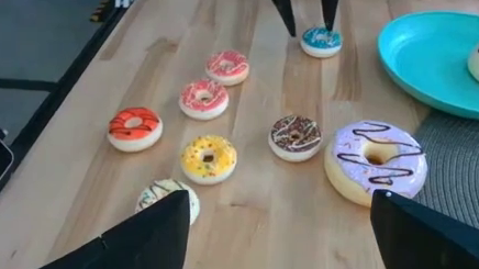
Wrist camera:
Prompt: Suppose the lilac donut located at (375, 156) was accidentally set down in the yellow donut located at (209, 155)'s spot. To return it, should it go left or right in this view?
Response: right

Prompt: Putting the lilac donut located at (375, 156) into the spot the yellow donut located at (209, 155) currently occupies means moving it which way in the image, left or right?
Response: left

